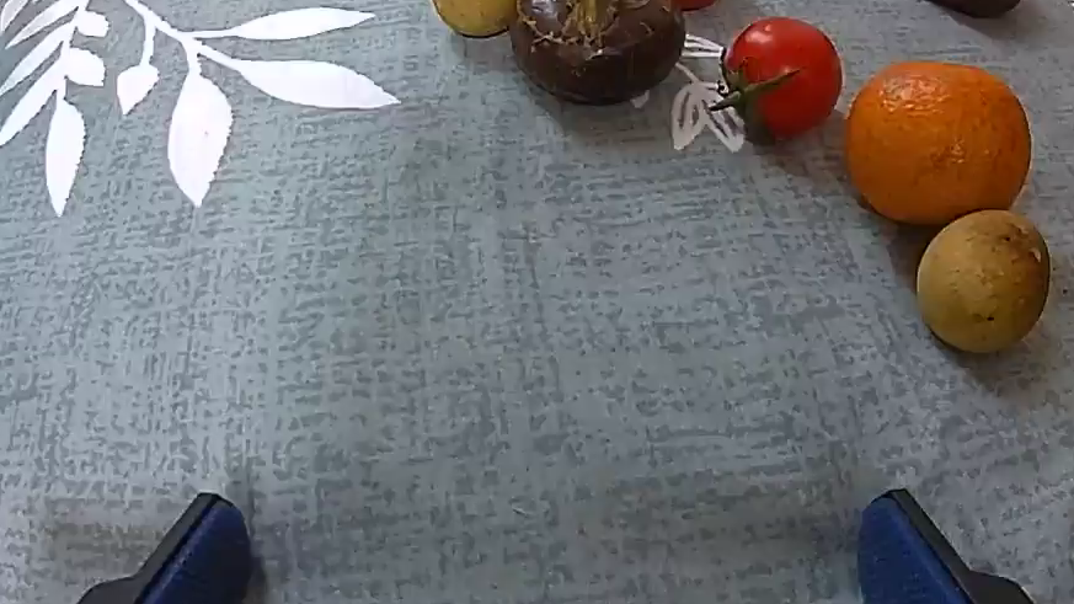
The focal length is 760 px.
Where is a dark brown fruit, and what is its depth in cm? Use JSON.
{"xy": [600, 31], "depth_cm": 15.8}
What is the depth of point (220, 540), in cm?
10.0
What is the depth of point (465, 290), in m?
0.139
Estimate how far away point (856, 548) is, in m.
0.106
